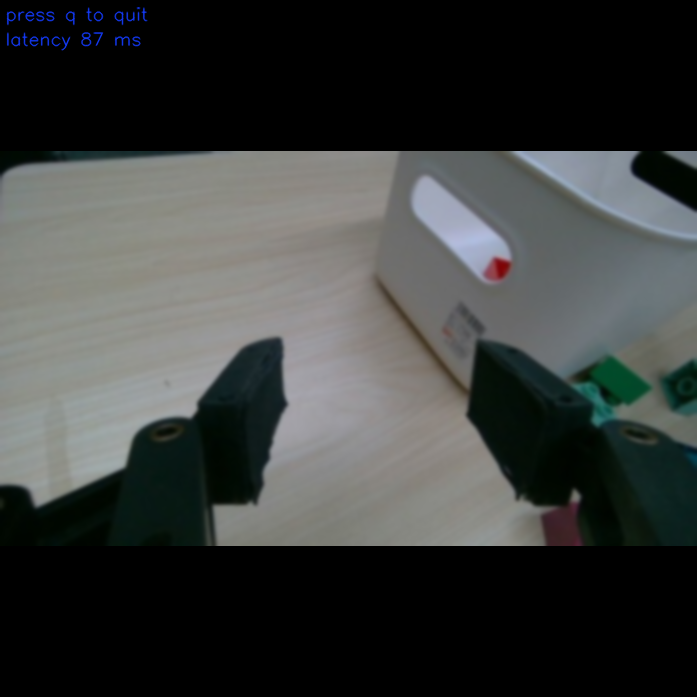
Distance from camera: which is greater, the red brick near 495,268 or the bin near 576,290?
the red brick
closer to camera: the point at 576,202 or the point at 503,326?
the point at 576,202
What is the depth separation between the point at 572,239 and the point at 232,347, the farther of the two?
99 mm
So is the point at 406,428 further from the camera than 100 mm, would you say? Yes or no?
yes
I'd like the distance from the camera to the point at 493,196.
174 mm
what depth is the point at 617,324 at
187 mm
